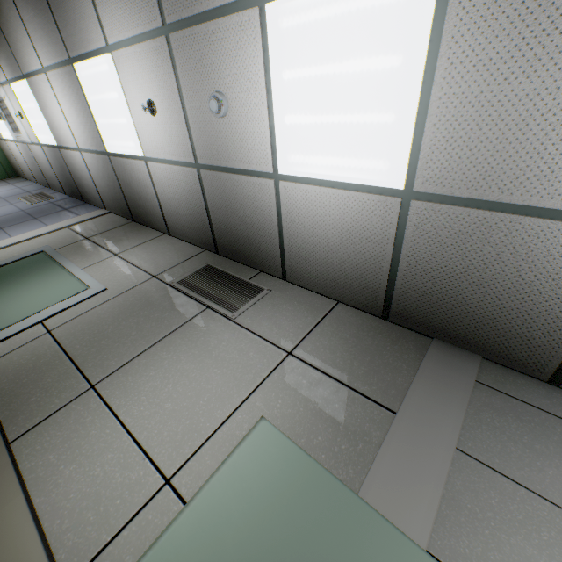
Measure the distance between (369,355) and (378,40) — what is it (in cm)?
179

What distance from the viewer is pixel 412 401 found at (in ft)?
5.31

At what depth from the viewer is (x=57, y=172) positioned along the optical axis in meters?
5.68

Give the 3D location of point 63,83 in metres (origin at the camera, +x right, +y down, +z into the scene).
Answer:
(-2.84, -2.57, 3.67)

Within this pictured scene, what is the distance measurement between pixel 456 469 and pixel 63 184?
7.54 metres

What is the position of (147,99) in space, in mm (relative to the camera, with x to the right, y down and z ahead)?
(-1293, -1762, 2730)

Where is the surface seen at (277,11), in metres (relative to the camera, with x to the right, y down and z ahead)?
(-0.02, -1.54, 1.61)

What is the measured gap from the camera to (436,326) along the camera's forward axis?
194 centimetres

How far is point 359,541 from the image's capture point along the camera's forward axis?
1.02 m

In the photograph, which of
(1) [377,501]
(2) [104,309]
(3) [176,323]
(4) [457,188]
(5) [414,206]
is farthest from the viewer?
(2) [104,309]

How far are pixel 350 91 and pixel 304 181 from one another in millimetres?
632

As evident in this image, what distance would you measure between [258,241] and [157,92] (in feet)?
5.38

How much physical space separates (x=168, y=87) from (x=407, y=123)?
2.12 metres

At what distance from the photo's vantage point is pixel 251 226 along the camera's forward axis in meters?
2.67

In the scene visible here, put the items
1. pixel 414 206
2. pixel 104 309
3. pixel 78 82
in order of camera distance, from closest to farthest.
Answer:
pixel 414 206, pixel 104 309, pixel 78 82

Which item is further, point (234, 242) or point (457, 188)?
point (234, 242)

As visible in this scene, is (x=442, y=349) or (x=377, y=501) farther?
(x=442, y=349)

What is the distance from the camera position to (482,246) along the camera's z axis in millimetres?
1526

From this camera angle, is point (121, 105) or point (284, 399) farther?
point (121, 105)

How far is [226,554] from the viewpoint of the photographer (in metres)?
1.00

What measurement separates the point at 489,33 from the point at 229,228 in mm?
2288

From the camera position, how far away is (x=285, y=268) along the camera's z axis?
104 inches

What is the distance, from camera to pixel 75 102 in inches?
146
